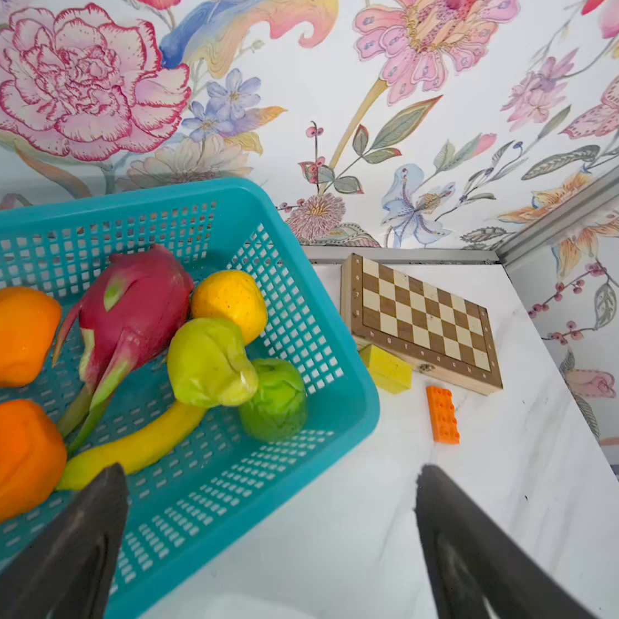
Operator: To move the yellow banana onto the spot of the orange brick at pixel <442, 414> by the shortest path, which way does it go in the image, left or right? Format: JSON
Robot: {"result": "right"}
Operator: If a cursor that belongs on the magenta dragon fruit at pixel <137, 305> sat on the yellow round fruit at pixel <231, 302> instead, which way would it be off, left or right? Format: JSON
Robot: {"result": "right"}
Operator: Which of the magenta dragon fruit at pixel <137, 305> or the orange brick at pixel <442, 414> would a wiper moving downward from the image's top border reach sooner? Format: JSON
Robot: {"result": "the magenta dragon fruit"}
Operator: If I exchange the positions of the yellow banana and the yellow round fruit at pixel <231, 302>, which way does the yellow round fruit at pixel <231, 302> travel in this photo, right or left? Format: JSON
Robot: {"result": "left"}
Operator: Of right or left, which half of the picture lacks the magenta dragon fruit at pixel <137, 305>? Format: JSON
Robot: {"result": "right"}
Operator: Once the photo is flipped left to right, which side of the frame holds the orange brick at pixel <442, 414>, right or left? Format: JSON
Robot: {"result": "left"}
